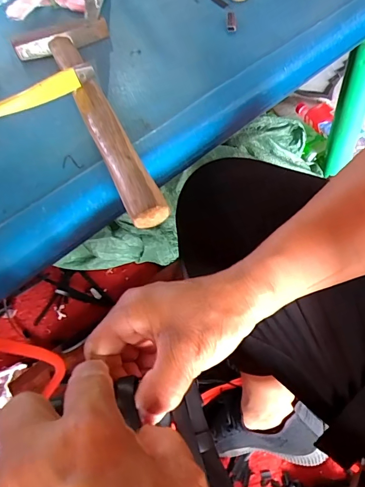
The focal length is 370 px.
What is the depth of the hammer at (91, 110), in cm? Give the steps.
Edges: (71, 22), (142, 229)
True size across the line of sight ≈ 18.6 cm
Size in pixels = √((142 - 71)² + (229 - 22)²) = 219 px
Depth = focal length × true size / size in pixels = 370 × 18.6 / 219 = 31.4 cm
